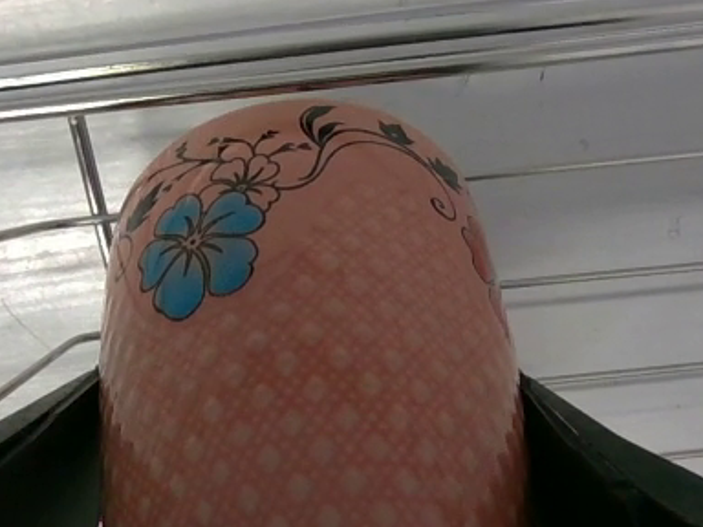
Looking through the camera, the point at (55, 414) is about 0.115 m away.
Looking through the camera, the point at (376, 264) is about 0.107 m away.
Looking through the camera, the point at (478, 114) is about 0.191 m away.
